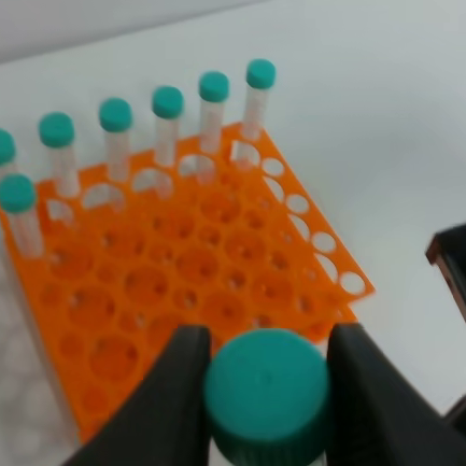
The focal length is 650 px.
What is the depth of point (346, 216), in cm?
52.6
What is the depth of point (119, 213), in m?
0.451
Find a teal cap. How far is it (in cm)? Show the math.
Location: (266, 387)
Endpoints: (205, 397), (328, 397)
Size in the image = 328 - 205 = 123 px
Actual size ≈ 1.9 cm
Distance from the camera = focal length · actual size / size in the image = 650 · 1.9 / 123 = 10.0 cm
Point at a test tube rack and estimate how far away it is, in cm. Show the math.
Location: (236, 255)
Endpoints: (34, 321), (313, 203)
Size in the image = √((313 - 34)² + (321 - 203)²) = 303 px
Actual size ≈ 21.7 cm
Distance from the camera = focal length · actual size / size in the image = 650 · 21.7 / 303 = 46.6 cm
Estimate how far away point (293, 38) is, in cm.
64.5
